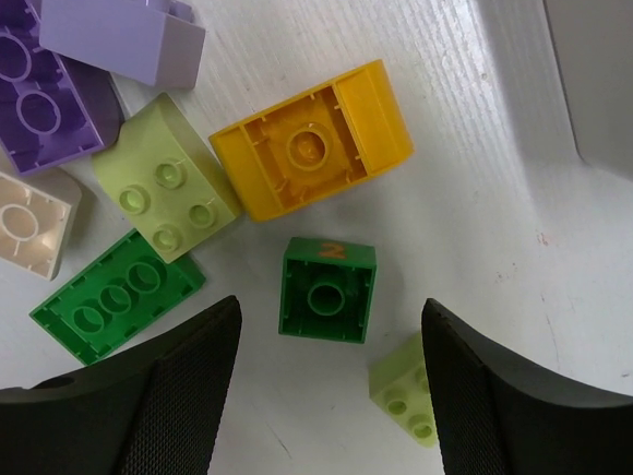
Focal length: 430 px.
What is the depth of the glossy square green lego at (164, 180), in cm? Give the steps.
True size ≈ 4.4 cm
Opposite edges: (123, 125), (207, 237)
Size in the image = √((207 - 123)² + (237 - 125)²) = 140 px
Depth = focal length · true size / size in the image = 430 · 4.4 / 140 = 13.5 cm
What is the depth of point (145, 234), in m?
0.146
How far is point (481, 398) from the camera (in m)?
0.082
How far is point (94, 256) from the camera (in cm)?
17.0
